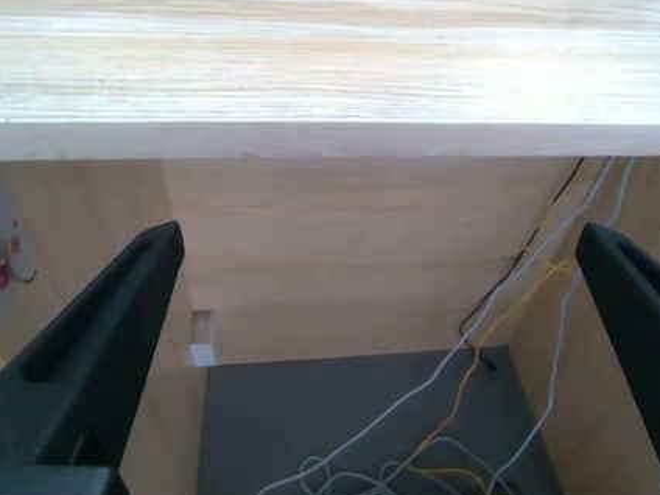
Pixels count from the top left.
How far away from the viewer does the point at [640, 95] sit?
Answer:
25.3 cm
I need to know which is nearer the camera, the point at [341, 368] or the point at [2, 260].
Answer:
the point at [2, 260]
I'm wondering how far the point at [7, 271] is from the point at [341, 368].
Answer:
88.9 cm
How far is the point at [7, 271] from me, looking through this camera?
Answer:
32.9 cm
